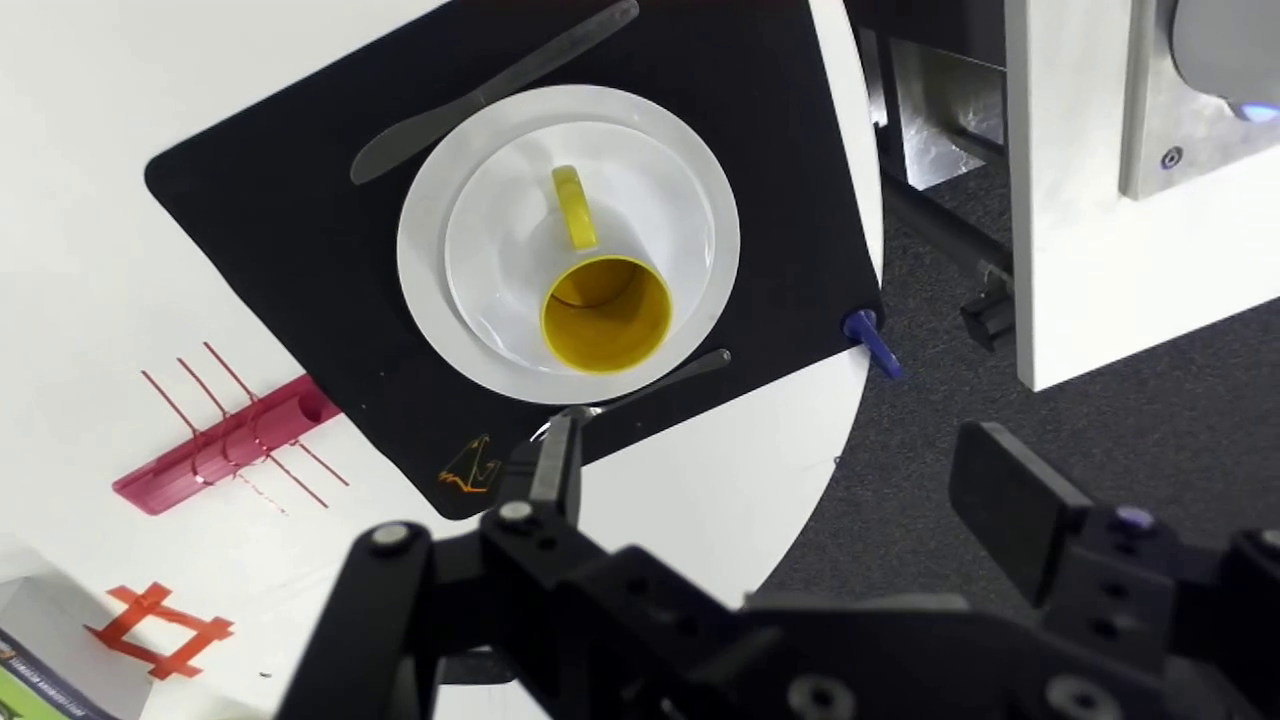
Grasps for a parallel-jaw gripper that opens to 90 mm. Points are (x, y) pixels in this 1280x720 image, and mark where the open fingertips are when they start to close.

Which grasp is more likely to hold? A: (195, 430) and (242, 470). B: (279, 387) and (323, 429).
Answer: A

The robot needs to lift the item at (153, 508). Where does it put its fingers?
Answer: [[182, 420], [256, 479]]

